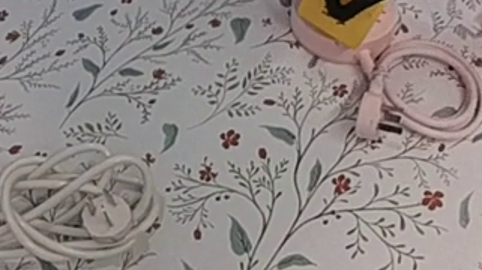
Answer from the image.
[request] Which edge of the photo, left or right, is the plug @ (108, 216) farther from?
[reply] Right
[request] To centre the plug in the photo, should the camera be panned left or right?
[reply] Left
